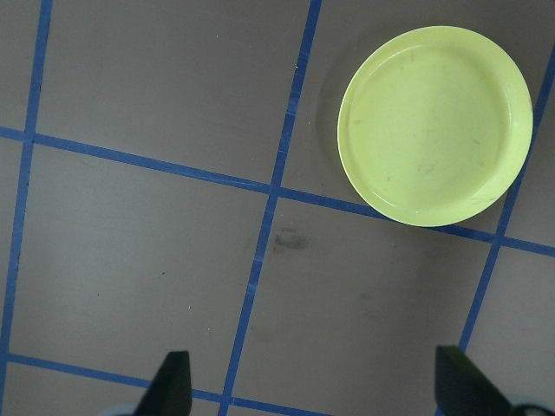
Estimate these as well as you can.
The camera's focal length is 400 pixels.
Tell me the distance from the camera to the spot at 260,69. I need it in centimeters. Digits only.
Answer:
38.1
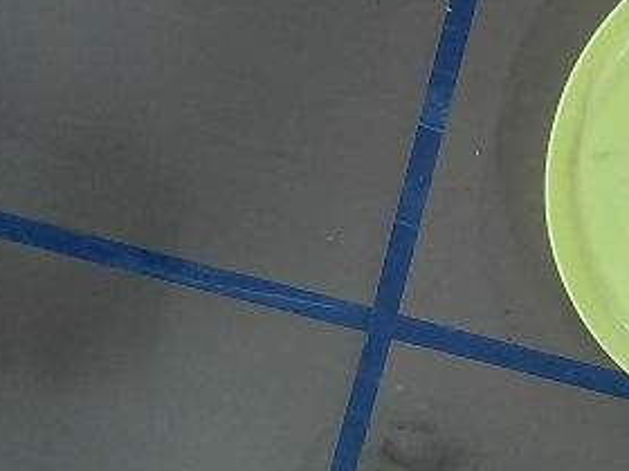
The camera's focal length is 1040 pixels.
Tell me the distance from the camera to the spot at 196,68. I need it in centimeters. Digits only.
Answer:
40.5
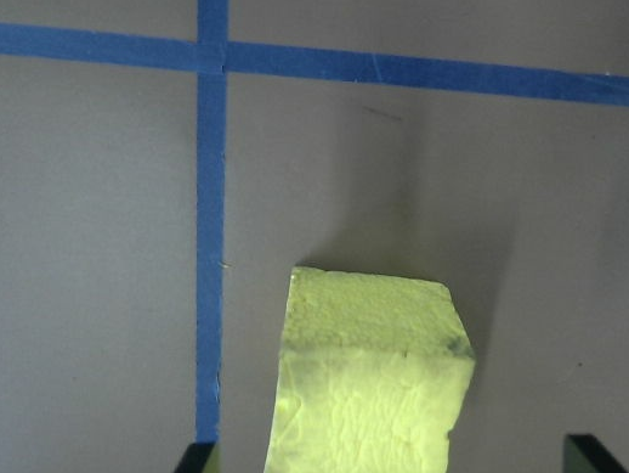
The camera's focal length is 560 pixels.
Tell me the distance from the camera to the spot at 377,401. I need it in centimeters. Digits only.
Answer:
16.4
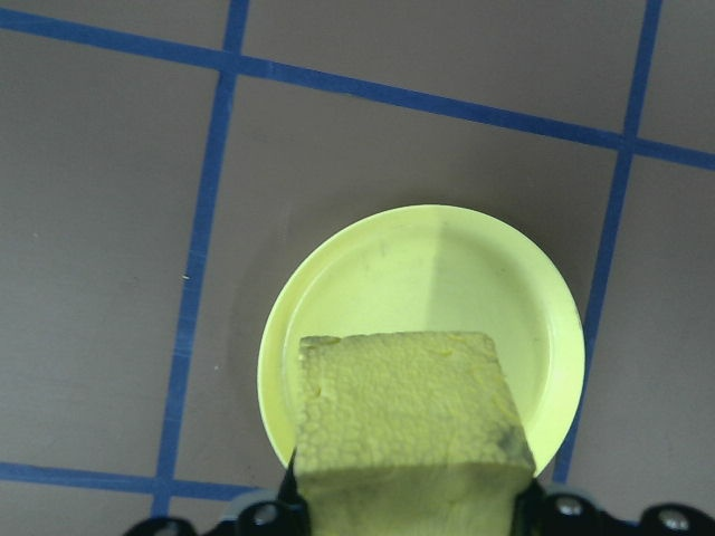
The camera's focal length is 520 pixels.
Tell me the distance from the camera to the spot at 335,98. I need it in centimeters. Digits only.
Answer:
28.5
